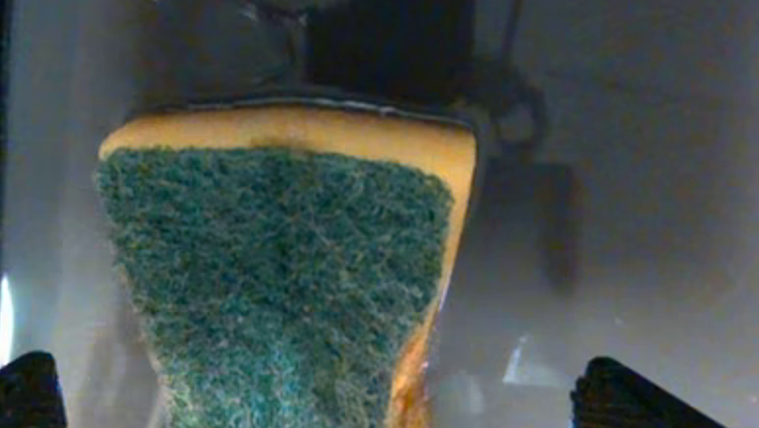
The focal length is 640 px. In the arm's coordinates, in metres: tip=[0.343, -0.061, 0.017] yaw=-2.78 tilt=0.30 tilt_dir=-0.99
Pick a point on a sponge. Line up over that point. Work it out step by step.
Sponge: at (285, 303)
Spot straight below the gripper: (311, 389)
Offset right in the picture ~ -0.004 m
Offset up in the picture ~ 0.015 m
Picture right, in the arm's axes = (cos(yaw), sin(yaw)) = (cos(-2.78), sin(-2.78)) = (-0.935, -0.354)
Picture up, in the arm's axes = (-sin(yaw), cos(yaw)) = (0.354, -0.935)
Move = offset right * picture right + offset up * picture up = -0.004 * (-0.935, -0.354) + 0.015 * (0.354, -0.935) = (0.009, -0.013) m
Goal = tip + move = (0.343, -0.061) + (0.009, -0.013) = (0.352, -0.074) m
Distance to move = sqrt(0.009**2 + (-0.013)**2) = 0.016 m
Already lined up (within 0.02 m)? 0.016 < 0.02, so yes
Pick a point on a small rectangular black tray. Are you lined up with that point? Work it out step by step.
Small rectangular black tray: at (667, 46)
Spot straight below the gripper: (311, 389)
Offset right in the picture ~ 0.057 m
Offset up in the picture ~ 0.051 m
Picture right, in the arm's axes = (cos(yaw), sin(yaw)) = (cos(-2.78), sin(-2.78)) = (-0.935, -0.354)
Picture up, in the arm's axes = (-sin(yaw), cos(yaw)) = (0.354, -0.935)
Move = offset right * picture right + offset up * picture up = 0.057 * (-0.935, -0.354) + 0.051 * (0.354, -0.935) = (-0.035, -0.068) m
Goal = tip + move = (0.343, -0.061) + (-0.035, -0.068) = (0.308, -0.129) m
Distance to move = sqrt((-0.035)**2 + (-0.068)**2) = 0.076 m
Lined up (within 0.02 m)? 0.076 >= 0.02, so no
